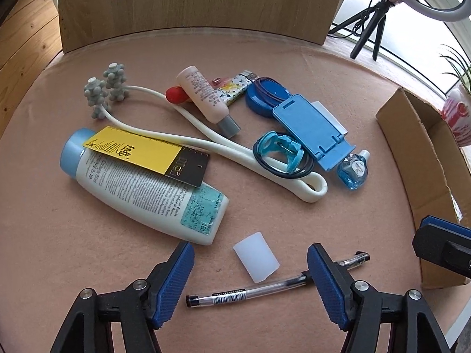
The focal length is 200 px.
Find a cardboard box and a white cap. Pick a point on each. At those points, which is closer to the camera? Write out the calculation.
Cardboard box: pixel (416, 139), depth ≈ 16.9 cm
White cap: pixel (252, 250), depth ≈ 12.7 cm
Comparison: 12.7 < 16.9
Answer: white cap
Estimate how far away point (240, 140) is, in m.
0.172
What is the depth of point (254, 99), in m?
0.180
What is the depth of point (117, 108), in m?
0.161
